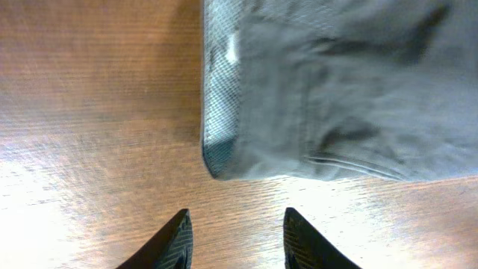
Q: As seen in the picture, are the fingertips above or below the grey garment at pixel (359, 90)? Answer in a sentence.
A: The fingertips appear below the grey garment at pixel (359, 90) in the picture.
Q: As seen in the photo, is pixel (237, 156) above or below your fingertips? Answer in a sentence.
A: Pixel (237, 156) appears above the fingertips in the photo.
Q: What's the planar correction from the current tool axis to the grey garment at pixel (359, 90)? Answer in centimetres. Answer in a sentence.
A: Go 7.0 centimeters right and 3.4 centimeters up.
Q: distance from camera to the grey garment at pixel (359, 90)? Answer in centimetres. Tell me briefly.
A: Maybe 13.9 centimeters.
